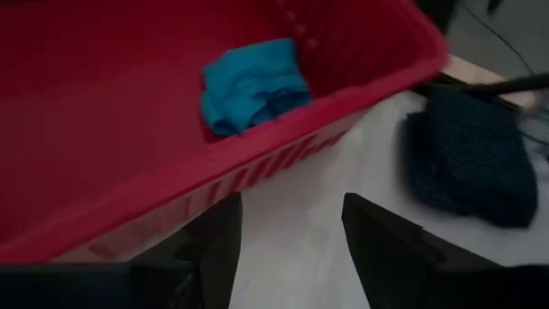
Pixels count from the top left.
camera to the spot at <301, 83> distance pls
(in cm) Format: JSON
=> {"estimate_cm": 44.5}
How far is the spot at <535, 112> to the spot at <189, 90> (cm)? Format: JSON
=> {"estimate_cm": 60.1}
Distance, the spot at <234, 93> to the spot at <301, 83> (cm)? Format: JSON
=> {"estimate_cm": 11.2}
